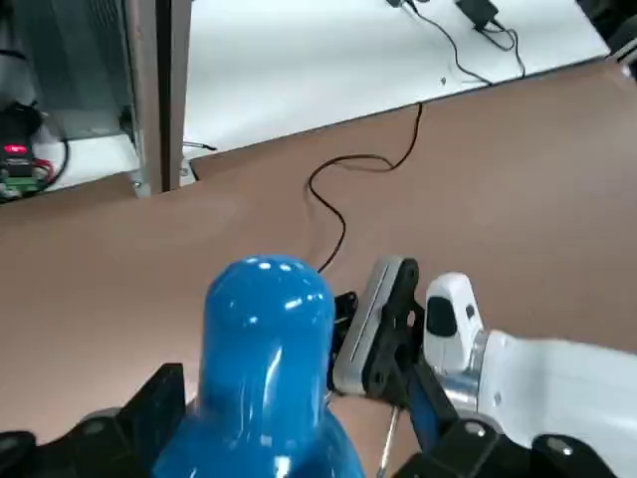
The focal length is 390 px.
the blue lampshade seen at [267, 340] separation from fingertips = 3 cm.
